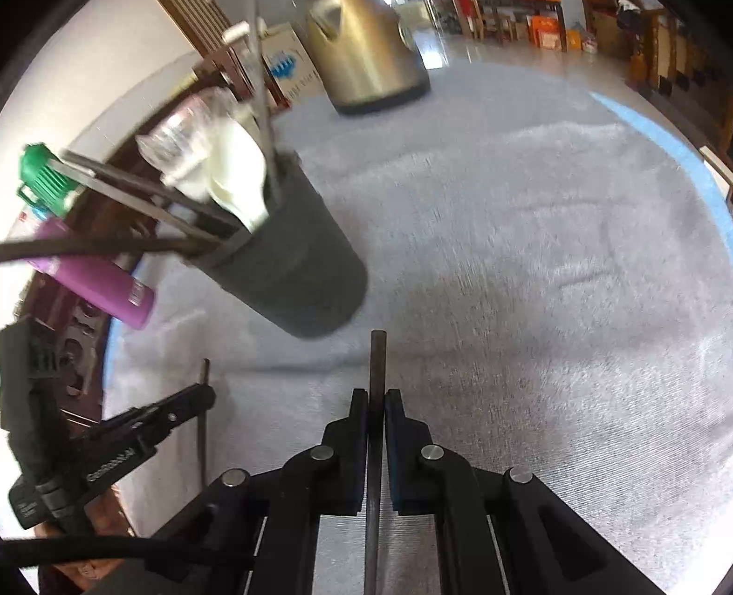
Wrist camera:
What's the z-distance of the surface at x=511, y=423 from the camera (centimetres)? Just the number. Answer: 12.2
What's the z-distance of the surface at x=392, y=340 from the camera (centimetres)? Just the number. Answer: 16.8
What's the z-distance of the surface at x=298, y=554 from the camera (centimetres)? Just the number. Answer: 3.9
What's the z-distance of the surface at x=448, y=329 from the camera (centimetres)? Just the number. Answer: 16.0
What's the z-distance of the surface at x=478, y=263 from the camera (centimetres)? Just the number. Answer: 17.3
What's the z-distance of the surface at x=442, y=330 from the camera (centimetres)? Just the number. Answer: 16.0
